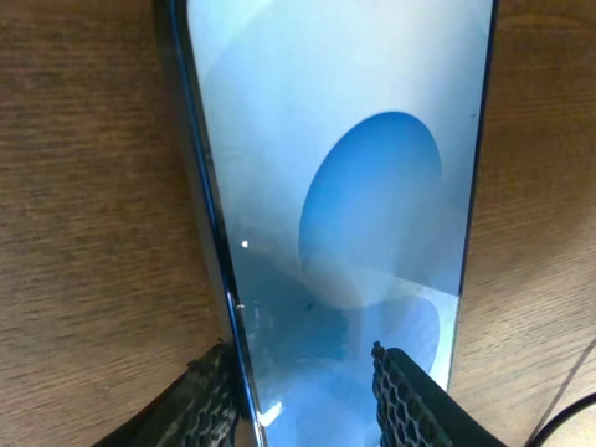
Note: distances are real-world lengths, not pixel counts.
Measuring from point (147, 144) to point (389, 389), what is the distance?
0.07 m

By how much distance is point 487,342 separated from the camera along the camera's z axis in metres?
0.16

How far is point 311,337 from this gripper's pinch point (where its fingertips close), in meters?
0.008

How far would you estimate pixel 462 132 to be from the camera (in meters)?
0.10

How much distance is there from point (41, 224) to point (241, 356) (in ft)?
0.17

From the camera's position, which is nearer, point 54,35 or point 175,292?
point 54,35

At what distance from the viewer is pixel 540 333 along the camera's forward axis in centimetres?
17.1

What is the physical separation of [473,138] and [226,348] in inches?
3.06

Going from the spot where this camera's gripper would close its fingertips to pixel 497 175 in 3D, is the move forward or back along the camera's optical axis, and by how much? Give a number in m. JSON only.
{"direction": "forward", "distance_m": 0.028}

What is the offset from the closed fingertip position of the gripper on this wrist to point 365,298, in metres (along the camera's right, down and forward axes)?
(0.014, -0.015, 0.007)

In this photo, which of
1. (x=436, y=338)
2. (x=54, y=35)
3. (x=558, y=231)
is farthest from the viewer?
(x=558, y=231)

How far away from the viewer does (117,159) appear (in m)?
0.08

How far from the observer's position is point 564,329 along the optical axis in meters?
0.18

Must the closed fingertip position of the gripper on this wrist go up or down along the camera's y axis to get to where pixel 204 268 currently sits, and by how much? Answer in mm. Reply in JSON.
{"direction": "up", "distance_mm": 23}

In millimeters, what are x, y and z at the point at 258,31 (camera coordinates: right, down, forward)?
(-7, -33, 70)

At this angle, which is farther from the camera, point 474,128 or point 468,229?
point 468,229

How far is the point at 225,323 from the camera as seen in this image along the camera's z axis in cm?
9.7

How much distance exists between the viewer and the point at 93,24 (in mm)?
71

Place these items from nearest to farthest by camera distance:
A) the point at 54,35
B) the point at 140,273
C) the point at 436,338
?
the point at 54,35, the point at 140,273, the point at 436,338

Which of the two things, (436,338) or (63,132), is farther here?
(436,338)

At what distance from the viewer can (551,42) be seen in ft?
0.36

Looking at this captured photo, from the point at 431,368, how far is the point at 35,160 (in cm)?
11.9

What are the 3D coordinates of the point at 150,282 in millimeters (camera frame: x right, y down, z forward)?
(-33, 13, 93)

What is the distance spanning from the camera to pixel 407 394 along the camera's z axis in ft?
0.24

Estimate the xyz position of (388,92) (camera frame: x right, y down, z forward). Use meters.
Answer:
(0.019, -0.027, 0.083)

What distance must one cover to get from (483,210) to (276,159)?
3.12 inches

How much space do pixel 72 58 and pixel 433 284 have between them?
0.10 meters
